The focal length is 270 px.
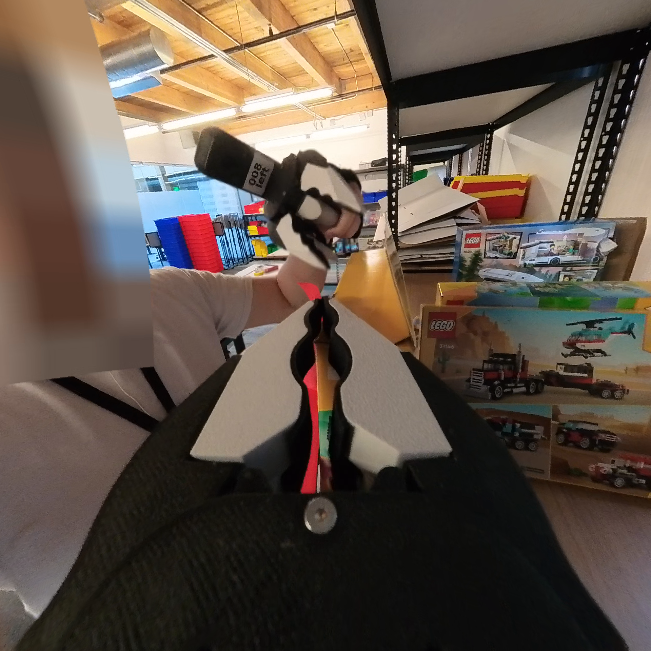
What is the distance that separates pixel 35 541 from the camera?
0.28 m

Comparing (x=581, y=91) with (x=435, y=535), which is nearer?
(x=435, y=535)

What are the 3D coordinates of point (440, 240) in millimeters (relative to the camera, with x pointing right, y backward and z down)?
(442, -1045, -325)

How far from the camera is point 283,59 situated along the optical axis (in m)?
4.41

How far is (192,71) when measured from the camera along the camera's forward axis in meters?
4.24

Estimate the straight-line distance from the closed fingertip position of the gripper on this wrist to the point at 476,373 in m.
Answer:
0.25

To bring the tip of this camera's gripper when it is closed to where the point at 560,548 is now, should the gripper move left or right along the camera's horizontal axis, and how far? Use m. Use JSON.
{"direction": "right", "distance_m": 0.044}

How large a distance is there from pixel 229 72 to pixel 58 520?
642.6 centimetres

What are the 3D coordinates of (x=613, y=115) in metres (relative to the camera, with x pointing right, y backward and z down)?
(0.771, -0.731, -0.563)

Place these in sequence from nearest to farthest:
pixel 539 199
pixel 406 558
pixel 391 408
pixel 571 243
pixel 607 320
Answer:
pixel 406 558 → pixel 391 408 → pixel 607 320 → pixel 571 243 → pixel 539 199

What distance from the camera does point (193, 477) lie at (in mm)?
60

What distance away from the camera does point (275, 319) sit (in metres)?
0.57

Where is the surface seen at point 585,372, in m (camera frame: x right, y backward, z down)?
(0.270, -0.283, 0.049)

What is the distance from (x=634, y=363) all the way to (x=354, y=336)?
1.118 feet

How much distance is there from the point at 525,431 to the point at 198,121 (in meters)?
4.59

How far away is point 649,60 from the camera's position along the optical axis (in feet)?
2.14

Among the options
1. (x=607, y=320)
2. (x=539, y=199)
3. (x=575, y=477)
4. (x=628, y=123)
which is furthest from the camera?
(x=539, y=199)

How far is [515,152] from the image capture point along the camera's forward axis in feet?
5.03

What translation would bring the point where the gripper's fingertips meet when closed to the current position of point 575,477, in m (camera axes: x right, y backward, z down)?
(0.275, -0.146, 0.179)

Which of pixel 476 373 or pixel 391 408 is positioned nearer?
pixel 391 408

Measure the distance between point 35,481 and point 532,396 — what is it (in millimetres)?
531

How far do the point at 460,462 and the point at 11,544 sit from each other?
1.406 feet

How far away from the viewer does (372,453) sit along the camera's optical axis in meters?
0.07

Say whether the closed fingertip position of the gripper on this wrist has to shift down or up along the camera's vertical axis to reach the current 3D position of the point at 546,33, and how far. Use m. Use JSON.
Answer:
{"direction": "up", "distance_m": 0.654}

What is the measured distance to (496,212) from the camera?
1378 millimetres

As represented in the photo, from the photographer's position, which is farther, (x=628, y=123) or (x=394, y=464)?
(x=628, y=123)

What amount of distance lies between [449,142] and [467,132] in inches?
11.64
